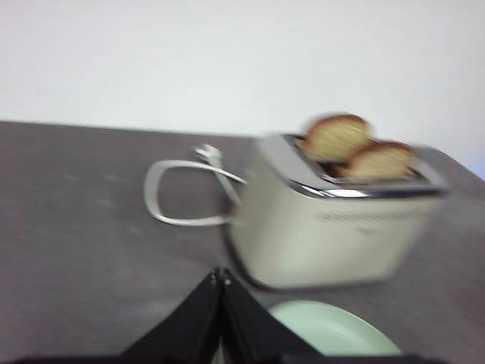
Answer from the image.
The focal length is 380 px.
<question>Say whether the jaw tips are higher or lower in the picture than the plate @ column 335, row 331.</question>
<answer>The jaw tips are higher in the picture.</answer>
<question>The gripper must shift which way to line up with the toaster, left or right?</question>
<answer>I'm going with right.</answer>
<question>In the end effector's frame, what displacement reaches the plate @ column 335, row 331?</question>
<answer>14.3 cm to the right, 24.5 cm down and 28.0 cm forward in the gripper frame.</answer>
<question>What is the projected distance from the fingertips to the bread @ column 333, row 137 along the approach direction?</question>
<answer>Close to 39.1 cm.</answer>
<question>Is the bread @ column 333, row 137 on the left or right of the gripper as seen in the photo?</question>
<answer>My answer: right.</answer>
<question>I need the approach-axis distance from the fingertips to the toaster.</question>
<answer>29.4 cm more.</answer>
